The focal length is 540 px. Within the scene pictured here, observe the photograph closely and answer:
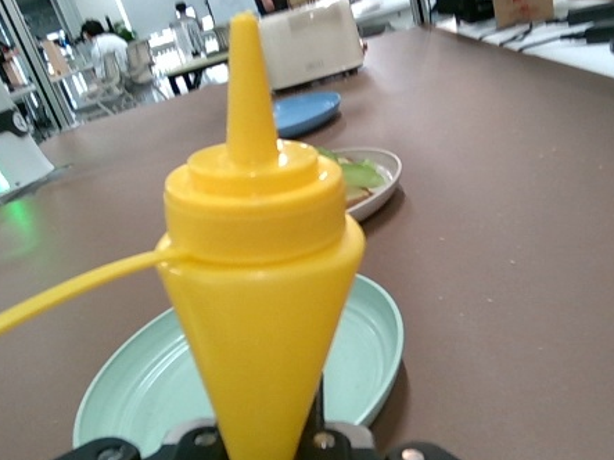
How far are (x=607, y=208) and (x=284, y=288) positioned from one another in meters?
0.384

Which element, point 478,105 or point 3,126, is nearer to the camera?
point 478,105

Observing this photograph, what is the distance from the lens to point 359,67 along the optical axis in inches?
47.48

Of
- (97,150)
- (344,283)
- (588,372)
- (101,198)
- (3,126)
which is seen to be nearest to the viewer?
(344,283)

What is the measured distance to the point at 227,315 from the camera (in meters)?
0.104

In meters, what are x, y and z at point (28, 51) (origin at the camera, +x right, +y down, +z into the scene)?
(-0.857, -0.548, 1.631)

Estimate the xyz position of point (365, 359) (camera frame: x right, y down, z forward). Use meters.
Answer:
(0.034, 0.076, 0.317)

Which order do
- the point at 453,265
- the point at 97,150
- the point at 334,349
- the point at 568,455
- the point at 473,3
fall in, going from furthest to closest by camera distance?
the point at 473,3
the point at 97,150
the point at 453,265
the point at 334,349
the point at 568,455

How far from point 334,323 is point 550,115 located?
599 millimetres

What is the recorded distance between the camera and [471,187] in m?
0.505

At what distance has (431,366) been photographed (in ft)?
1.016

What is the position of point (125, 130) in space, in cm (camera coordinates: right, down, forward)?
(-45.6, -24.9, 134.3)

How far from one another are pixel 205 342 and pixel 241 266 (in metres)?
0.018

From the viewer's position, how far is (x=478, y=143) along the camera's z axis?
0.602 m

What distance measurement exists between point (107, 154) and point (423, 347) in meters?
0.982

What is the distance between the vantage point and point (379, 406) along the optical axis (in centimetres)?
26.3

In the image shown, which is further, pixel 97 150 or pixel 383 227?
pixel 97 150

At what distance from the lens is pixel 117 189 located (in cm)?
85.8

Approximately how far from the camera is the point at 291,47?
1.177 metres

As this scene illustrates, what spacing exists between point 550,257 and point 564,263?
14 mm

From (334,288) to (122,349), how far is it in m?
0.299

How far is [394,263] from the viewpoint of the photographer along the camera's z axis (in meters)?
0.422

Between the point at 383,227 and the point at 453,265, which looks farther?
the point at 383,227
